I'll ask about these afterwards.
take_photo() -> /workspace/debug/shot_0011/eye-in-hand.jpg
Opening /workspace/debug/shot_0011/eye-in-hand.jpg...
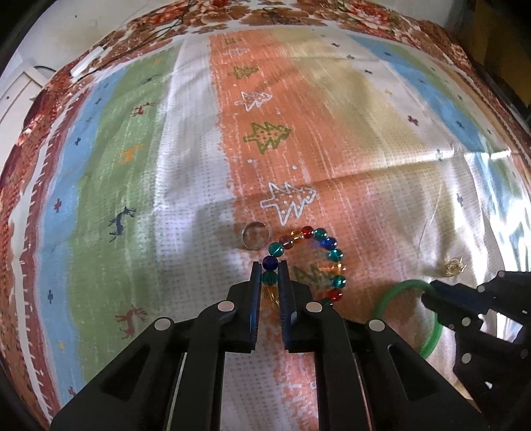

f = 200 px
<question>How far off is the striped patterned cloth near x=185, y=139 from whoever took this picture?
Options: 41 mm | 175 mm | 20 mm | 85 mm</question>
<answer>175 mm</answer>
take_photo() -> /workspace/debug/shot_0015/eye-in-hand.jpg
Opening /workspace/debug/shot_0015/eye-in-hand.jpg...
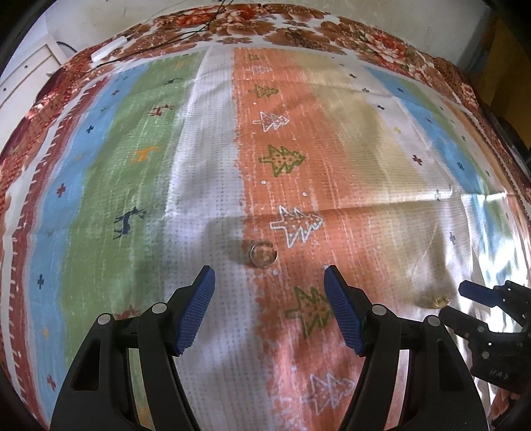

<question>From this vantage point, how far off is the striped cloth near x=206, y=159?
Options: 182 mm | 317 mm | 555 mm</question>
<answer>182 mm</answer>
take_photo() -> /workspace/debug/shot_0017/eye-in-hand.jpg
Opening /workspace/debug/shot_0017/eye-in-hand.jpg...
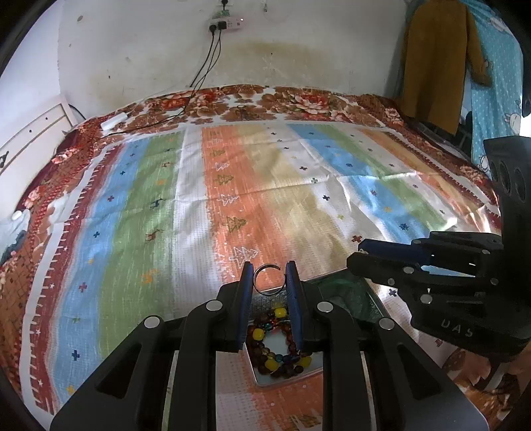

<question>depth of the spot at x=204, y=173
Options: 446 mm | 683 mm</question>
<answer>446 mm</answer>
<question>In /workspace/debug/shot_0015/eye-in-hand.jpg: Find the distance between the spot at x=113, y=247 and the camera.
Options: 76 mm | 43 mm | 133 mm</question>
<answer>133 mm</answer>
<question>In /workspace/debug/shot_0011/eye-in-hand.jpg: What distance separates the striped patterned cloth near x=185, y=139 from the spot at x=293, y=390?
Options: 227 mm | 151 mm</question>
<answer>227 mm</answer>
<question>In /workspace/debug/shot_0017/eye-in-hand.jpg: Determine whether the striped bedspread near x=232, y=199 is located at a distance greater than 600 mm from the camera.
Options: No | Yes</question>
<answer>No</answer>
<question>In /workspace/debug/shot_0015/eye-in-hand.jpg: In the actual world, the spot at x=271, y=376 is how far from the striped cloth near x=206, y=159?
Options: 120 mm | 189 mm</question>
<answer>189 mm</answer>
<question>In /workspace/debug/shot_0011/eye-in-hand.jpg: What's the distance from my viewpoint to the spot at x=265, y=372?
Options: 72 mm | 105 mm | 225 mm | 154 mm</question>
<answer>105 mm</answer>
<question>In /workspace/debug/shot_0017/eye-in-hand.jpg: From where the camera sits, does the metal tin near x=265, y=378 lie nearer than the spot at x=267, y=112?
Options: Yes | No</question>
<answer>Yes</answer>
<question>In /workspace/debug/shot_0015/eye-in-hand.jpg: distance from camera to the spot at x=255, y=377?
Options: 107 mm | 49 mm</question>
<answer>107 mm</answer>
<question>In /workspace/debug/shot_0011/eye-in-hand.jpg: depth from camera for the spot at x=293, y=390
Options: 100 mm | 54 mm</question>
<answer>100 mm</answer>
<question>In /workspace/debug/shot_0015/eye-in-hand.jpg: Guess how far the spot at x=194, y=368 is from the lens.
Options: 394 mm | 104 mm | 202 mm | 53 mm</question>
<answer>104 mm</answer>
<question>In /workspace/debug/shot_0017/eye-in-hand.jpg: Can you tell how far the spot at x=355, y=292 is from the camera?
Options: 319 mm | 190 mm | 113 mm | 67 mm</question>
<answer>190 mm</answer>
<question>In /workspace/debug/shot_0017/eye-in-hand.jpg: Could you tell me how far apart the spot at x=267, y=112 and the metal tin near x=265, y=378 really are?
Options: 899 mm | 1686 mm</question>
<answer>899 mm</answer>
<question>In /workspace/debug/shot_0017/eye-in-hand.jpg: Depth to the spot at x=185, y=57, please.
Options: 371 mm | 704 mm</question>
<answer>704 mm</answer>
